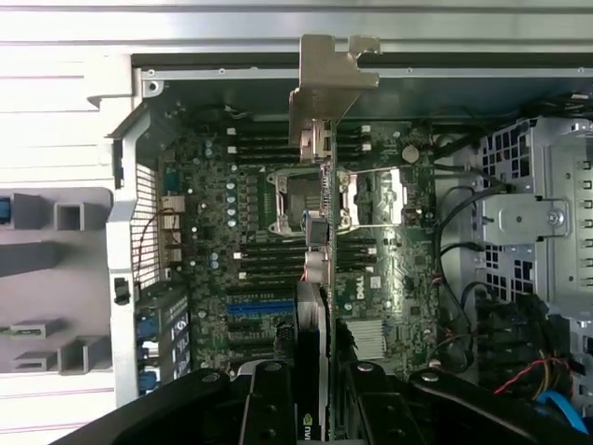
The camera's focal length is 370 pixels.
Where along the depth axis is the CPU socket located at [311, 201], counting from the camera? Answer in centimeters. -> 41.4
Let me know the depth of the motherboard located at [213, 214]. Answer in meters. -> 0.410
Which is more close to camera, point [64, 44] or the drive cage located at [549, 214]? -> drive cage located at [549, 214]
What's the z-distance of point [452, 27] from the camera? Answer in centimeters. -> 45.4
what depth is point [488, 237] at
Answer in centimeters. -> 34.7
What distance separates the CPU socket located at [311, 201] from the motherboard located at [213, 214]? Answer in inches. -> 4.3
